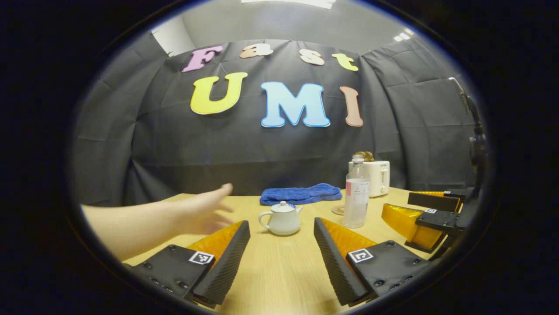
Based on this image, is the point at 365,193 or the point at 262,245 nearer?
the point at 262,245

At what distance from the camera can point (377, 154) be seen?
0.740 metres

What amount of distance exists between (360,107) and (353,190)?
769 millimetres

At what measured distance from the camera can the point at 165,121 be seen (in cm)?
63.7

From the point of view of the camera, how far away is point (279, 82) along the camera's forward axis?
71.0cm

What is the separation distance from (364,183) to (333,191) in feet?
0.960

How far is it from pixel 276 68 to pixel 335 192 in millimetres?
906

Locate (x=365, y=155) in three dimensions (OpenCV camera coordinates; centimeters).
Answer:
(39.4, -3.8, 55.2)

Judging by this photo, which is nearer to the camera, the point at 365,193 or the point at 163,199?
the point at 365,193

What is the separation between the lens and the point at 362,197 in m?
0.274

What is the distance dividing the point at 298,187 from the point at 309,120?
410 millimetres

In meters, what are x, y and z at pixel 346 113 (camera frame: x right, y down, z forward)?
(0.415, -0.343, 0.737)

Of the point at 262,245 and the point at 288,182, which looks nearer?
the point at 262,245

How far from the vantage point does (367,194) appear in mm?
277

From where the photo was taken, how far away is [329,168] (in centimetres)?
71.9

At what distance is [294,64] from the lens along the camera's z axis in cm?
73.3

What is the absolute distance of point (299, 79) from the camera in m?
0.725
